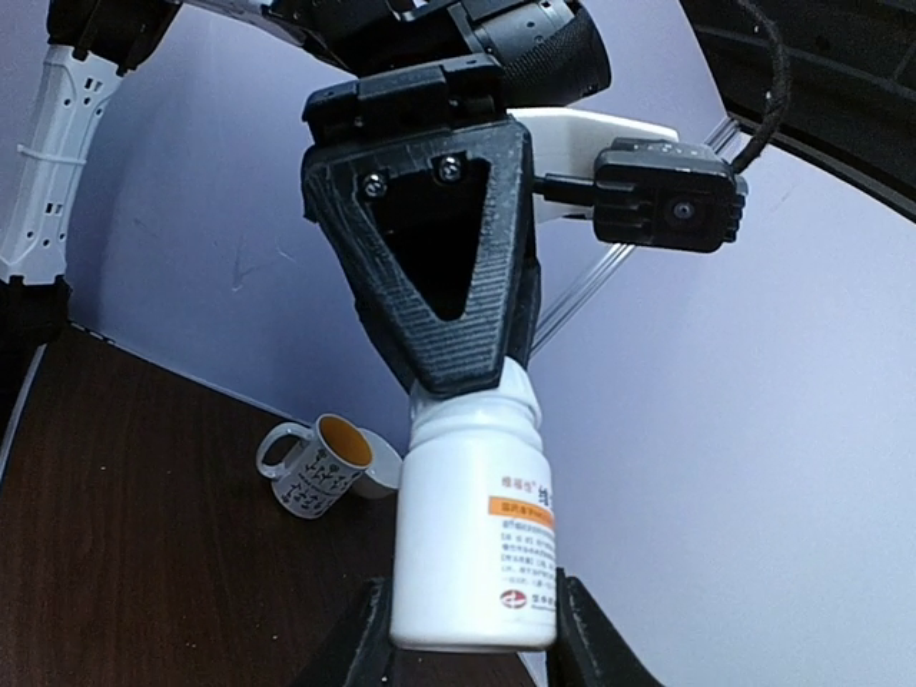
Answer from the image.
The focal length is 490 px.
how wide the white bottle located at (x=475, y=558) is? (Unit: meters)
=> Approximately 0.030 meters
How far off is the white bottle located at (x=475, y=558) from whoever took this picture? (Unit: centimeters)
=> Approximately 7.7 centimeters
